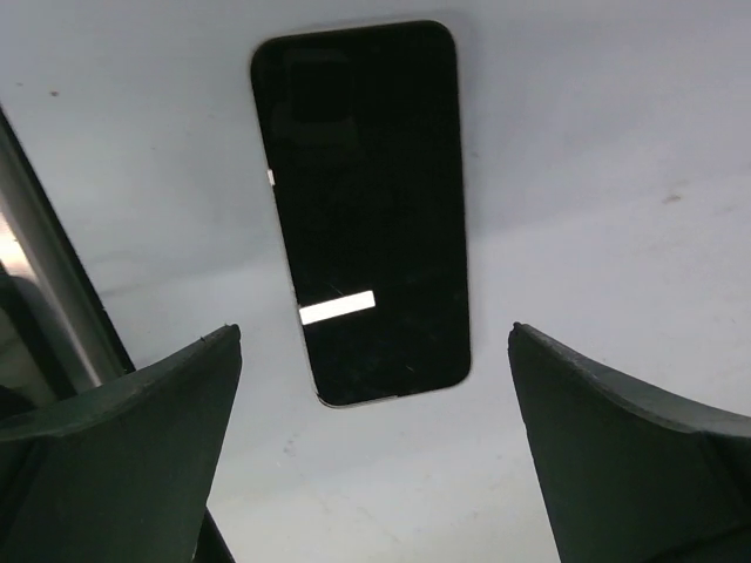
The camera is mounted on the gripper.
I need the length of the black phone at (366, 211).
146 millimetres
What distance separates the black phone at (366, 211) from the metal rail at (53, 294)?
119 millimetres
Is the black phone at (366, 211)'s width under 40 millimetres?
Nope
